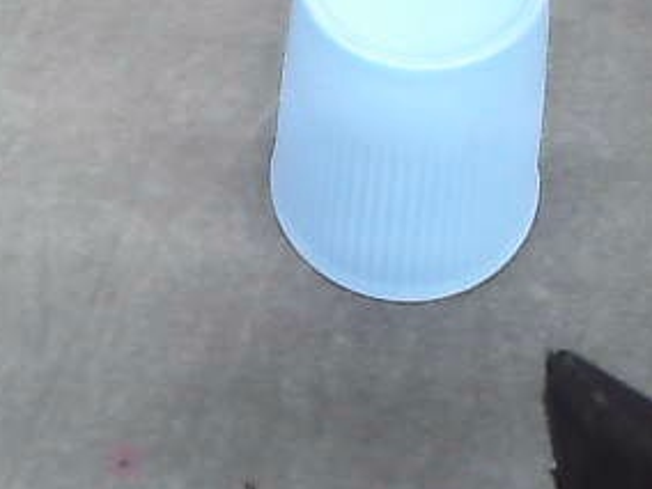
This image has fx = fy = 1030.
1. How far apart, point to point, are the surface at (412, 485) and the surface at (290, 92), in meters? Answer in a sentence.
From the surface at (412, 485) to the surface at (290, 92) it is 0.113 meters.
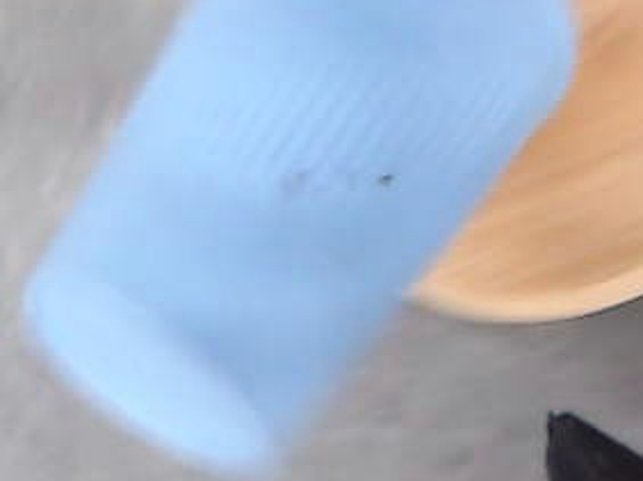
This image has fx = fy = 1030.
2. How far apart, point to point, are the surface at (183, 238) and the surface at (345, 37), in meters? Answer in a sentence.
From the surface at (183, 238) to the surface at (345, 37) it is 0.046 meters.
